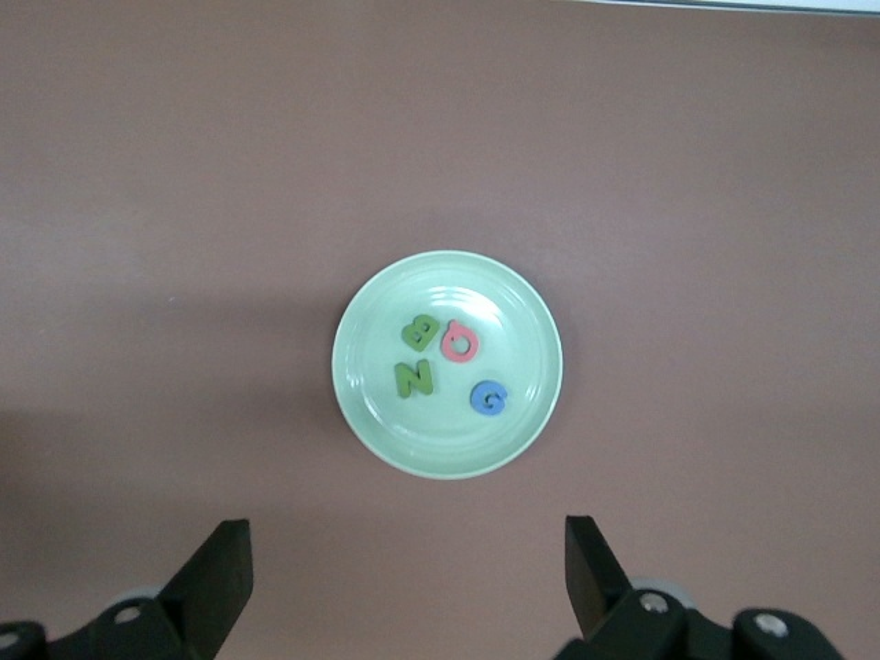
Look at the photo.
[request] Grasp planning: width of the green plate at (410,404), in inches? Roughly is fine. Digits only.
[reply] 8
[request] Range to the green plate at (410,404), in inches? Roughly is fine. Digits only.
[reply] 19
